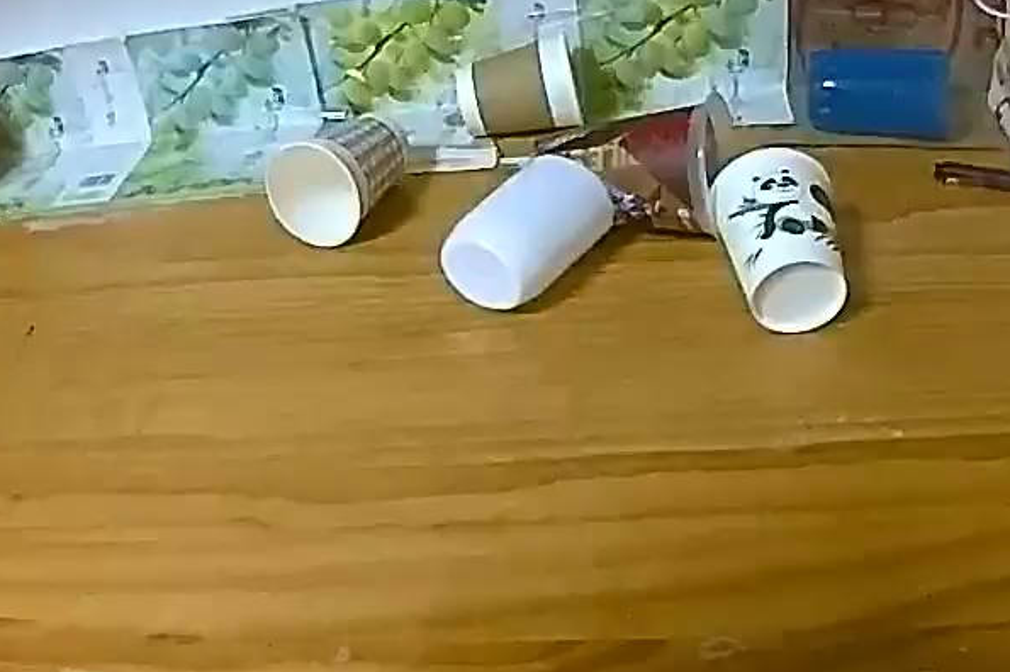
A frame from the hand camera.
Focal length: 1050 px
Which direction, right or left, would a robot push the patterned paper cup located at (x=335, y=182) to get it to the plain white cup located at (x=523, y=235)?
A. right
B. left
A.
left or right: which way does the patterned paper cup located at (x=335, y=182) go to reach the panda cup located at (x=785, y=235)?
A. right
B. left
A.
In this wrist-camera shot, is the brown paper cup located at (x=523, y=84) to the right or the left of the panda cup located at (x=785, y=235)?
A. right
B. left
B.
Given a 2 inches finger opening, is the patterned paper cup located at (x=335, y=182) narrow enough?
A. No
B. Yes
A.
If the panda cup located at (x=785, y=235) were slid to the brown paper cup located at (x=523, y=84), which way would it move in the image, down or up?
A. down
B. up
B.
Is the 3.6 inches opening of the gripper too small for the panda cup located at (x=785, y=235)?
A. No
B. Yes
A.
